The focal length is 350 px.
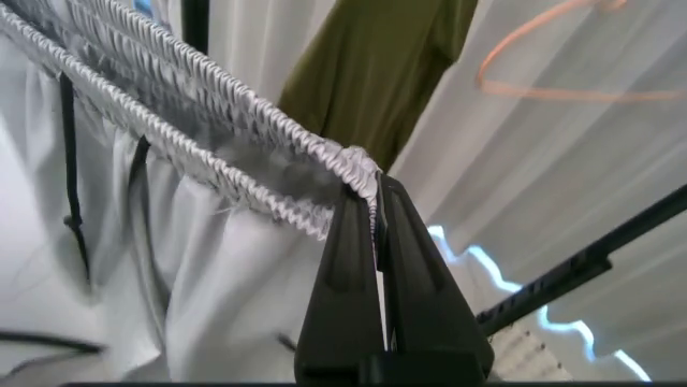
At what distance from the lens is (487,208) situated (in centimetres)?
118.6

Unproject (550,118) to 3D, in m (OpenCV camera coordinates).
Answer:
(0.581, -0.209, 0.959)

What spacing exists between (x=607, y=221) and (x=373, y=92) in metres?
0.97

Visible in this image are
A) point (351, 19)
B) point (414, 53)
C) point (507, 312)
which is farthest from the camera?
point (507, 312)

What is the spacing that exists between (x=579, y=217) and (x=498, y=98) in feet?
1.49

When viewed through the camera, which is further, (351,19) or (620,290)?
(620,290)

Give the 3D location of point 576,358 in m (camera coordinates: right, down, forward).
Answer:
(0.839, 0.584, 1.222)

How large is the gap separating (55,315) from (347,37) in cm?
96.9

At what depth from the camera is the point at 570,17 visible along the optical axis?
82.1cm

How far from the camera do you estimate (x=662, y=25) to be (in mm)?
754

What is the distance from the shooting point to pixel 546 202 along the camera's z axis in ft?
3.60

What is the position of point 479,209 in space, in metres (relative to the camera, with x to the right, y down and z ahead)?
(0.482, 0.052, 1.212)

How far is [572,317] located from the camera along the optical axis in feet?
4.10

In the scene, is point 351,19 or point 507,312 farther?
point 507,312

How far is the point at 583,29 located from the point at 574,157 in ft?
1.12

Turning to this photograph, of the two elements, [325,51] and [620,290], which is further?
[620,290]

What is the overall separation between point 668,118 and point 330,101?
903 millimetres

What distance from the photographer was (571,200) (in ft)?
3.46

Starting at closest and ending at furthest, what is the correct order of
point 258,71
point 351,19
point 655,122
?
point 351,19 → point 655,122 → point 258,71

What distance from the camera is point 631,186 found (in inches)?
37.38

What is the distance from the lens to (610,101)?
872mm

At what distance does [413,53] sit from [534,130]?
70.9 centimetres

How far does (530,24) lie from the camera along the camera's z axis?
0.87 m
